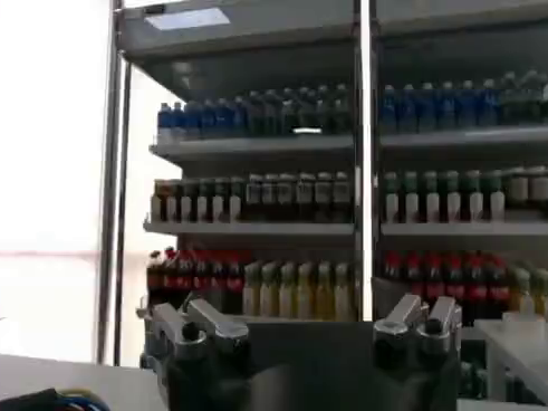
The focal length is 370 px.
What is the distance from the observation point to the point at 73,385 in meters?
0.63

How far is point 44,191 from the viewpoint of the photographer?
8.304ft

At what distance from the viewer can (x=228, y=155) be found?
1643mm

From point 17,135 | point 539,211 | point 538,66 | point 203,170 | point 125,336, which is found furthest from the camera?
point 17,135

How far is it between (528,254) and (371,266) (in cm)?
80.3

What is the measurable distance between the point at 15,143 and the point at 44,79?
18.99 inches

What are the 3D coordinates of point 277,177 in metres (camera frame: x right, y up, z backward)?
(0.015, 0.116, -1.526)

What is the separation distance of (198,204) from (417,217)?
2.906 feet

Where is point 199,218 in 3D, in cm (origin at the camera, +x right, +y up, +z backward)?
(-31.3, -5.5, -157.5)

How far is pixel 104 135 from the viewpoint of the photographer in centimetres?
241.8

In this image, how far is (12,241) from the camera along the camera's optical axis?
101.25 inches

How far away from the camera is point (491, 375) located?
40.36 inches

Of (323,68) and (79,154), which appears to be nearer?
(323,68)

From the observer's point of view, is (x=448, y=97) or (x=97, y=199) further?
(x=97, y=199)

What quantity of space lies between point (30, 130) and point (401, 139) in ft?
8.12

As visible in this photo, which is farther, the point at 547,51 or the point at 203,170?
the point at 203,170

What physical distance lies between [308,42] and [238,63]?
33.3 cm

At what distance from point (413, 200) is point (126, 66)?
1.28 meters

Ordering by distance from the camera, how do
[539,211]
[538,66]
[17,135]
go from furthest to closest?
[17,135] > [538,66] > [539,211]

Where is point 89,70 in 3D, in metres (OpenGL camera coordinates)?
(-1.214, 0.886, -2.499)

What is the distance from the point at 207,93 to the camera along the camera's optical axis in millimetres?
1879

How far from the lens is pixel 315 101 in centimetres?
152.7

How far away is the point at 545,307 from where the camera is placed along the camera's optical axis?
1.17 metres
